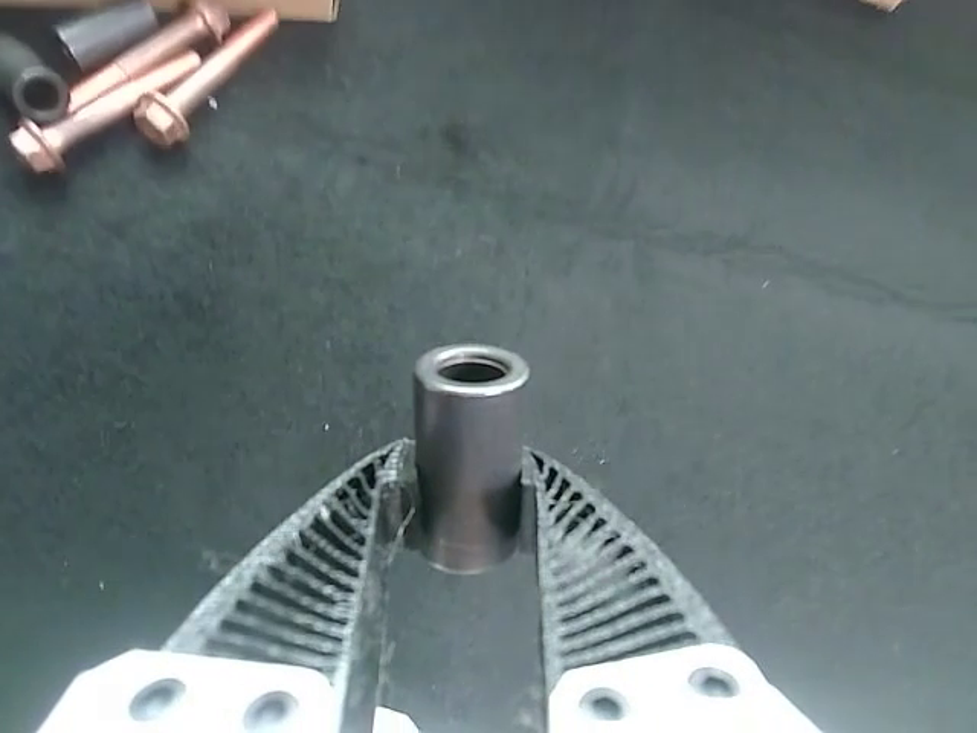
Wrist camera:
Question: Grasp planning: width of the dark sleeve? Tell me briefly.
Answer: I'd put it at 1.9 cm.

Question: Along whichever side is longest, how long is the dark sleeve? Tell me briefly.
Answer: About 4.3 cm.

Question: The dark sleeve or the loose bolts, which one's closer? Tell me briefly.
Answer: The dark sleeve, I think.

